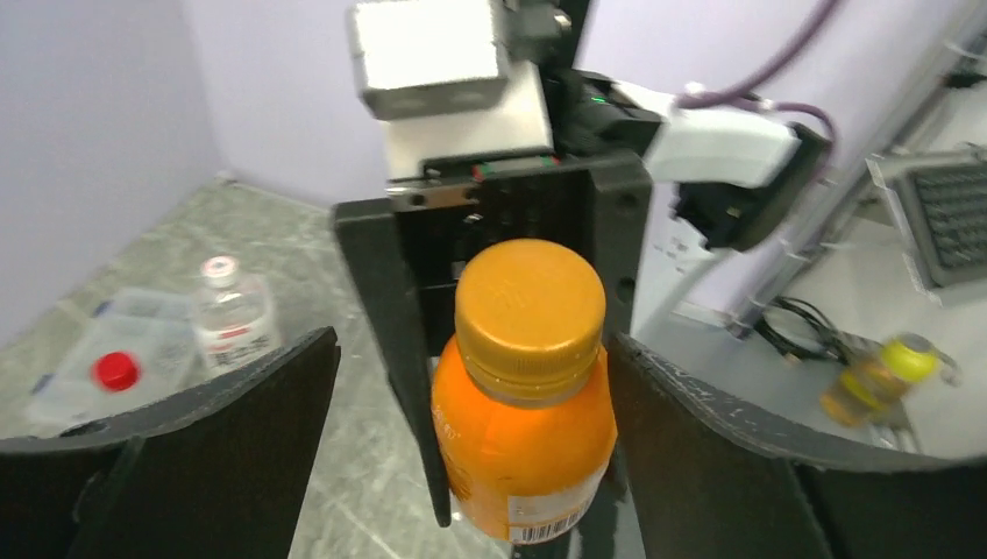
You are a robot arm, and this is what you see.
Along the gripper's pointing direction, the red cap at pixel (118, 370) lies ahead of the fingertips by 12.2 centimetres.
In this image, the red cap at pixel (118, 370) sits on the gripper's left.
